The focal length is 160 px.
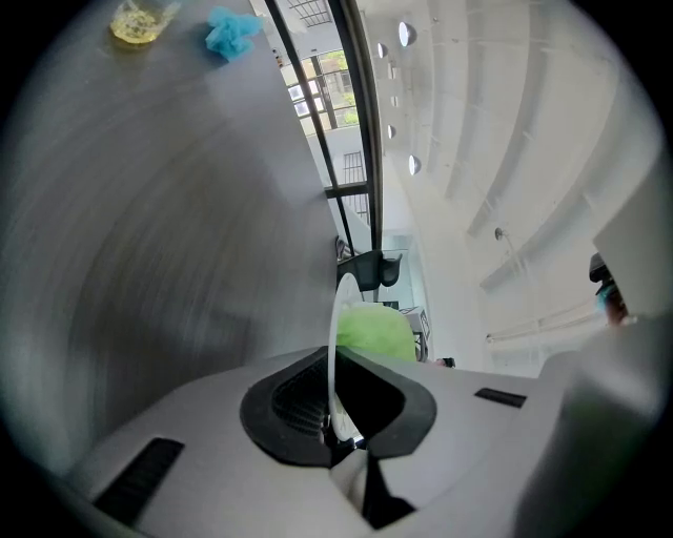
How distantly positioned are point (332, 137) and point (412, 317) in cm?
692.0

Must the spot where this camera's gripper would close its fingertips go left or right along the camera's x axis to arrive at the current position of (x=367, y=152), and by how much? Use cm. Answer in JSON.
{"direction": "right", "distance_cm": 12.6}

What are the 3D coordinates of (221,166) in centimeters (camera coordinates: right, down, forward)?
(-15.7, -14.1, 16.8)

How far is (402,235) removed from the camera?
4.784 metres

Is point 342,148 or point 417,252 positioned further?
point 342,148

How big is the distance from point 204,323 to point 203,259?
0.240 feet

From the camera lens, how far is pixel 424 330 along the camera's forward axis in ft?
0.842

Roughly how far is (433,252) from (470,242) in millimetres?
1028

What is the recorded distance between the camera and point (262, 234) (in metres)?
0.265

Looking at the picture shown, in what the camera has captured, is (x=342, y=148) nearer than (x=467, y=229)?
No

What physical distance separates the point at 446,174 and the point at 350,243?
4.656 meters

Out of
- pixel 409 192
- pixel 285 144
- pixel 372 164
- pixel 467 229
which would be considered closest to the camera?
pixel 285 144

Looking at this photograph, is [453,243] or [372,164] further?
[453,243]

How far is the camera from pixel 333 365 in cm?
9.5

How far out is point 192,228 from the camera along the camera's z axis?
13.7 centimetres

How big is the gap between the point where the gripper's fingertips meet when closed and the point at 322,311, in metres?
0.462

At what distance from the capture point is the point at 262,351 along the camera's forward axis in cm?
23.3

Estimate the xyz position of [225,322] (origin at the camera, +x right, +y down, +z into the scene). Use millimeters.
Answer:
(-140, 69, 173)

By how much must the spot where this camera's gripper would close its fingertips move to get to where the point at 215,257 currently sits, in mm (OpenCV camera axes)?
(-156, -66, 58)

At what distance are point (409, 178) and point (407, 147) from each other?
69.96 inches

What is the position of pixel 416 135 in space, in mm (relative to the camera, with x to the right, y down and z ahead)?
(2900, -4762, 4288)

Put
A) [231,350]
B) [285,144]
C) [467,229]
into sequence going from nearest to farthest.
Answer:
1. [231,350]
2. [285,144]
3. [467,229]

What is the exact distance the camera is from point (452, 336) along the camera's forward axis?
2774mm

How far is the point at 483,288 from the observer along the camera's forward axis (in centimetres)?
280.2

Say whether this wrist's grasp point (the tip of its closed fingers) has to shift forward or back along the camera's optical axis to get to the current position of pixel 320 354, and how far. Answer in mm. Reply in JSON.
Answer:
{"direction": "back", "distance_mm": 19}

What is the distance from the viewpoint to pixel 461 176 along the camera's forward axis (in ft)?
10.154

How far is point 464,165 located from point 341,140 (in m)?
4.374
